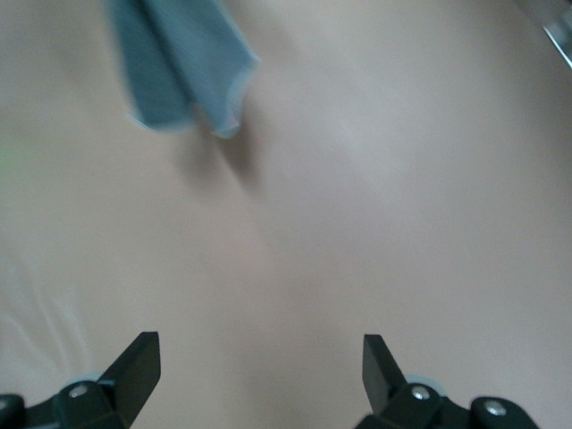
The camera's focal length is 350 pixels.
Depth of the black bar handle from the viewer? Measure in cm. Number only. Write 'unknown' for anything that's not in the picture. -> unknown
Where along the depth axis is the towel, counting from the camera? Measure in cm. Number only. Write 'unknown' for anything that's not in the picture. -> 42.3
